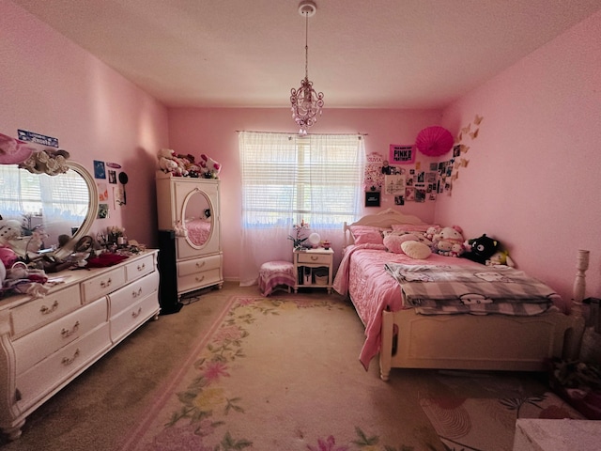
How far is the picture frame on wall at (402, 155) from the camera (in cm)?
362.7
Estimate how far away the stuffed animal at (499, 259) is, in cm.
242.2
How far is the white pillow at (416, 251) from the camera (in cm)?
277.7
